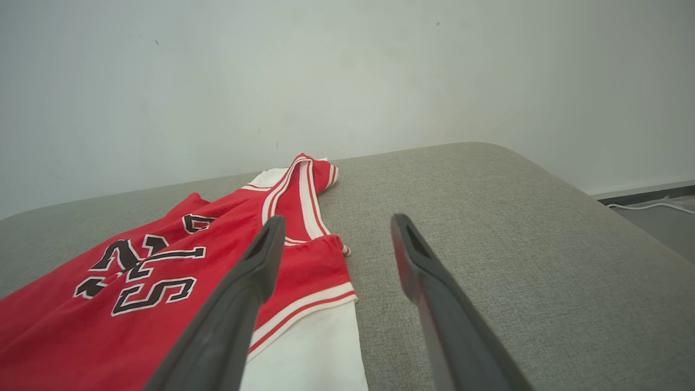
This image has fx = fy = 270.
Tell me the distance from the viewpoint to the jersey at (108, 303).
=> roughly 8.7 in
Given 10 in, is the point at (324, 355) nearer the camera than that?
=> yes
What's the front-to-back distance from the point at (315, 284) to the point at (331, 147), relative to the camera?
=> roughly 16.0 in
What depth does the camera see the point at (220, 74) at?
=> roughly 21.2 in
What's the distance to the point at (368, 287) from the camera position?
=> roughly 8.9 in
how far the jersey at (108, 303) from the point at (315, 284)
=> roughly 7.1 in
Checking: how far is the point at (120, 94) from my camera right now?
=> roughly 21.3 in
